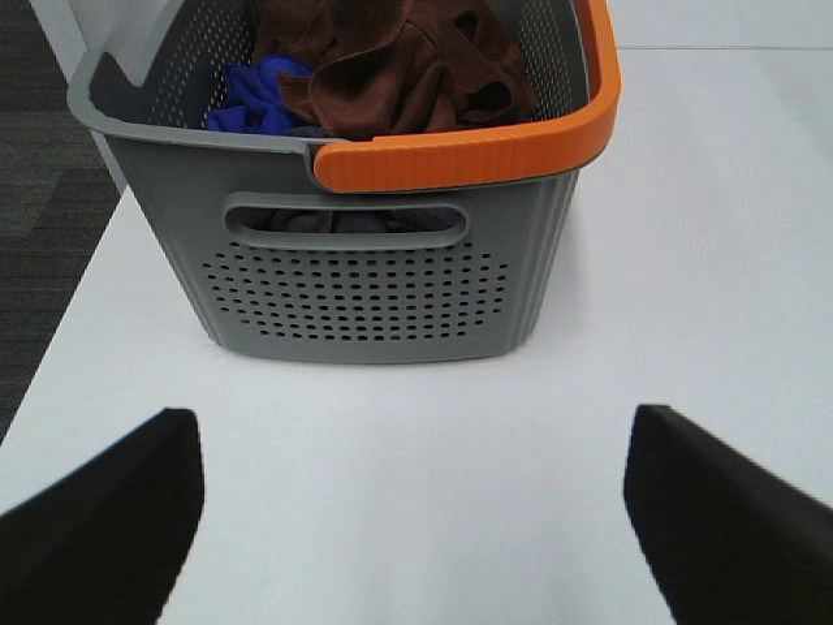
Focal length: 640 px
1. Ignoring the half of the frame that the part of the blue cloth at (254, 93) is missing from, which half remains to look at, left or right?
[1] left [2] right
1
2. To centre the blue cloth at (254, 93) by trimming the frame, which side should I trim, right or left?
[1] right [2] left
1
